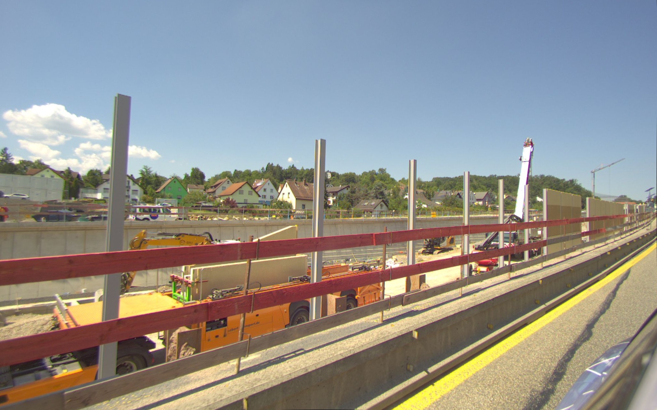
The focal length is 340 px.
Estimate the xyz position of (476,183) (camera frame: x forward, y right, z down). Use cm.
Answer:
(1739, 783, -86)

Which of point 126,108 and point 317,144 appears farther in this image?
point 317,144

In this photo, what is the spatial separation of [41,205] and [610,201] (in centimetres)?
6884

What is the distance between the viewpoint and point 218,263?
12.5 metres

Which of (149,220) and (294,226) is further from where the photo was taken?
(149,220)

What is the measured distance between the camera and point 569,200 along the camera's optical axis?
105ft

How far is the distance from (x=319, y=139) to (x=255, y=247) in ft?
18.8

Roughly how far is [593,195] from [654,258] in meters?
40.2

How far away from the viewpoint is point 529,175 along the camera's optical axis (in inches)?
1625

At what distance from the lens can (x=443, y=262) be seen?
33.7m

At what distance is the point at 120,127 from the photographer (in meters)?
6.12

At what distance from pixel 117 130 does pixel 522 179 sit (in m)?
45.2

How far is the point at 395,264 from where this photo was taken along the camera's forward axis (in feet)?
109

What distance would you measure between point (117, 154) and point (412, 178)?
10101 mm

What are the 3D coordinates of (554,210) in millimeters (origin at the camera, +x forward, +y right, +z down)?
(27945, 18979, 789)

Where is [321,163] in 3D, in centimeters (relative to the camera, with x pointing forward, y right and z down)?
(960, -7, -103)

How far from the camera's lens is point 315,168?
965 centimetres

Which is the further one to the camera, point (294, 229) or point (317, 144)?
point (294, 229)

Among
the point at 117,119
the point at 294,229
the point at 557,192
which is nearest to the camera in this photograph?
the point at 117,119

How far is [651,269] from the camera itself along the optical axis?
8.04 metres

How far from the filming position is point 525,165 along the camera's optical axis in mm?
42216

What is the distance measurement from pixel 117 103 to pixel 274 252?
29.7ft

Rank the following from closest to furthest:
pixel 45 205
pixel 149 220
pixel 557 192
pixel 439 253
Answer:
pixel 45 205 < pixel 149 220 < pixel 557 192 < pixel 439 253
